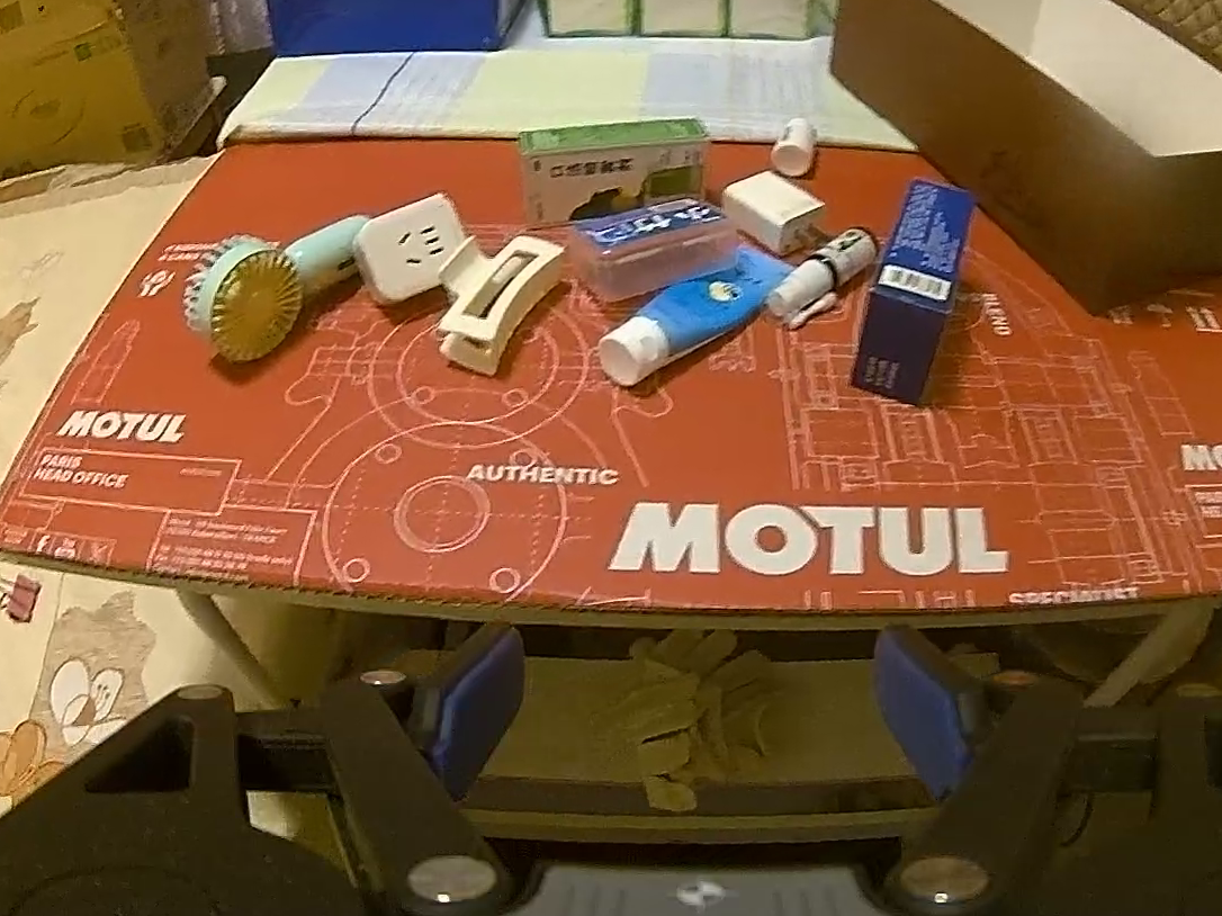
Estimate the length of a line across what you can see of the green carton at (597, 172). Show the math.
Actual size ≈ 11.2 cm
Edges: (521, 180), (706, 161)
Apparent size = √((706 - 521)² + (180 - 161)²) = 186 px
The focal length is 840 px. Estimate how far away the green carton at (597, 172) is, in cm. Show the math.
Depth = focal length × actual size / apparent size = 840 × 11.2 / 186 = 50.6 cm
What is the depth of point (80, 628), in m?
0.567
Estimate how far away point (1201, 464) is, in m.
0.402
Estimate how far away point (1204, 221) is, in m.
0.453
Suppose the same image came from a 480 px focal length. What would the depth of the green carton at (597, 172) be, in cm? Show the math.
Depth = focal length × actual size / apparent size = 480 × 11.2 / 186 = 28.9 cm
